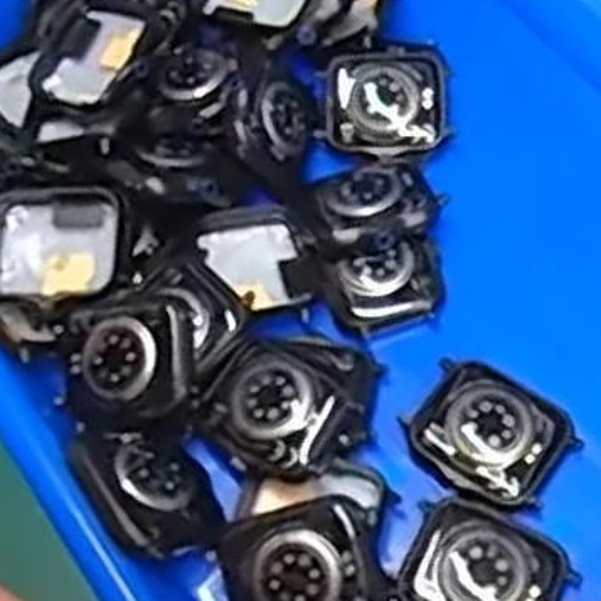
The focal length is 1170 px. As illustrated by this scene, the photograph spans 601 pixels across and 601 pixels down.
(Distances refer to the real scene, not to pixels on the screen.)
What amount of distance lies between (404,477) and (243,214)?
0.346 feet

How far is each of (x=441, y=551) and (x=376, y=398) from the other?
53 mm

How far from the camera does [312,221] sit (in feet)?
1.258

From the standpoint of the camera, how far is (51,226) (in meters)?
0.383

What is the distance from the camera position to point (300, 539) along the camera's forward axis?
0.321 meters

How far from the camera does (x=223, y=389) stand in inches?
13.89

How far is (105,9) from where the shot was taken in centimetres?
40.8

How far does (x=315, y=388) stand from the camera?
342mm

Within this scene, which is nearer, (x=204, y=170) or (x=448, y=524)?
(x=448, y=524)

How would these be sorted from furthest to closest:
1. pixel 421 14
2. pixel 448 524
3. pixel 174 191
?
pixel 421 14 → pixel 174 191 → pixel 448 524

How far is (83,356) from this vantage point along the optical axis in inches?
14.01

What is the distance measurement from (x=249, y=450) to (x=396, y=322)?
0.214ft

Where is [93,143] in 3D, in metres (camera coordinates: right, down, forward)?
(-0.066, -0.050, 0.381)

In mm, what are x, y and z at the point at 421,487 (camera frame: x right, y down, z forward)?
(36, 55, 341)

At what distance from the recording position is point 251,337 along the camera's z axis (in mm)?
359

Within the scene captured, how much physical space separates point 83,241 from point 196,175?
0.136ft

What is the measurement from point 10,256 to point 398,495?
5.67 inches

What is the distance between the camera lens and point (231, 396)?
351 millimetres

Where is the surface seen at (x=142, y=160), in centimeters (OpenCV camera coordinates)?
(-5.1, -4.6, 38.4)

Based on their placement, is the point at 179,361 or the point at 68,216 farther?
the point at 68,216

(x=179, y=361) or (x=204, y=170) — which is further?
(x=204, y=170)

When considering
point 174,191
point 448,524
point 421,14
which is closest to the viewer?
point 448,524

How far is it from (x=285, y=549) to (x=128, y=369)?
0.072 m
